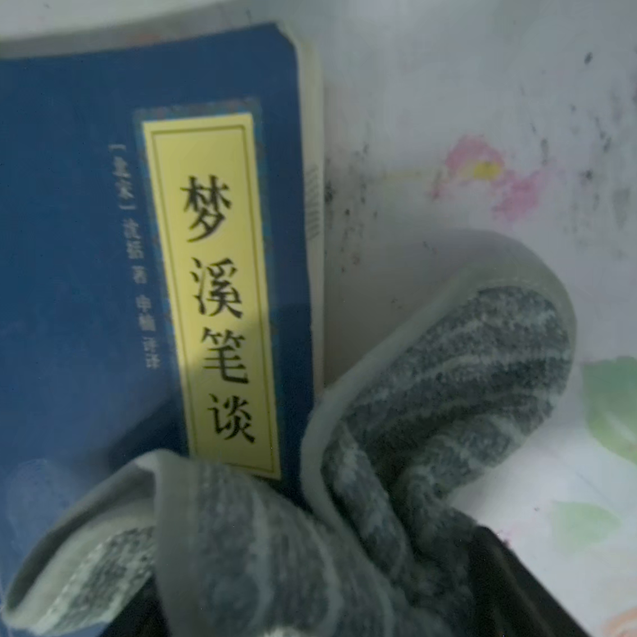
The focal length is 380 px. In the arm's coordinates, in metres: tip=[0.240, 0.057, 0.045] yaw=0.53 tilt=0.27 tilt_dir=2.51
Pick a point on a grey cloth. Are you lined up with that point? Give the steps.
Grey cloth: pixel (276, 579)
Spot straight below the gripper: (348, 462)
Error right in the picture ≈ -0.010 m
Error up in the picture ≈ 0.013 m (measured in the arm's xy plane; from this camera angle, the point appears below the landing spot)
Picture right, in the arm's axes = (cos(yaw), sin(yaw)) = (cos(0.53), sin(0.53)) = (0.863, 0.506)
Picture up, in the arm's axes = (-sin(yaw), cos(yaw)) = (-0.506, 0.863)
Move = error right × picture right + error up × picture up = -0.010 × (0.863, 0.506) + 0.013 × (-0.506, 0.863) = (-0.015, 0.006) m
Goal = tip + move = (0.240, 0.057) + (-0.015, 0.006) = (0.225, 0.063) m
Length of the move = √((-0.015)² + 0.006²) = 0.016 m
Lined up (within 0.02 m)? 0.016 < 0.02, so yes
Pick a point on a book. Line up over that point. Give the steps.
Book: pixel (100, 191)
Spot straight below the gripper: (348, 462)
Error right in the picture ≈ -0.065 m
Error up in the picture ≈ 0.080 m
Picture right, in the arm's axes = (cos(yaw), sin(yaw)) = (cos(0.53), sin(0.53)) = (0.863, 0.506)
Picture up, in the arm's axes = (-sin(yaw), cos(yaw)) = (-0.506, 0.863)
Move = error right × picture right + error up × picture up = -0.065 × (0.863, 0.506) + 0.080 × (-0.506, 0.863) = (-0.097, 0.036) m
Goal = tip + move = (0.240, 0.057) + (-0.097, 0.036) = (0.143, 0.093) m
Length of the move = √((-0.097)² + 0.036²) = 0.103 m
Lined up before the move (within 0.02 m)? 0.103 ≥ 0.02, so no
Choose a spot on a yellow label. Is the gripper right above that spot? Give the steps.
Yellow label: pixel (201, 151)
Spot straight below the gripper: (348, 462)
Error right in the picture ≈ -0.036 m
Error up in the picture ≈ 0.087 m
Picture right, in the arm's axes = (cos(yaw), sin(yaw)) = (cos(0.53), sin(0.53)) = (0.863, 0.506)
Picture up, in the arm's axes = (-sin(yaw), cos(yaw)) = (-0.506, 0.863)
Move = error right × picture right + error up × picture up = -0.036 × (0.863, 0.506) + 0.087 × (-0.506, 0.863) = (-0.075, 0.057) m
Goal = tip + move = (0.240, 0.057) + (-0.075, 0.057) = (0.165, 0.114) m
Length of the move = √((-0.075)² + 0.057²) = 0.094 m
Lined up (within 0.02 m)? 0.094 ≥ 0.02, so no
